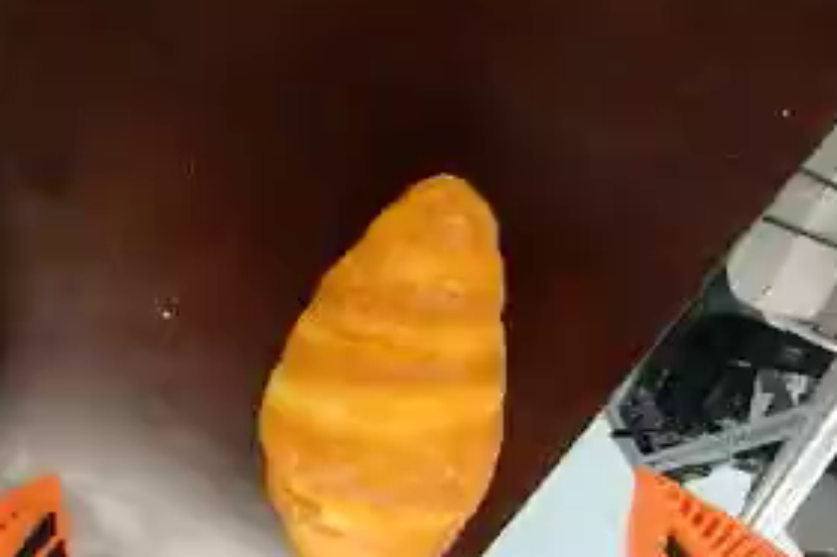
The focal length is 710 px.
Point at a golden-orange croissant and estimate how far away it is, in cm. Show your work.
Location: (385, 397)
Endpoints: (291, 339), (499, 443)
Span in pixels = sqrt((499 - 291)^2 + (443 - 339)^2) = 233 px
Actual span ≈ 6.3 cm
Depth = focal length * actual span / span in pixels = 710 * 6.3 / 233 = 19.2 cm
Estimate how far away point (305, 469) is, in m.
0.192
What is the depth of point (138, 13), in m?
0.186
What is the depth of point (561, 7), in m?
0.178
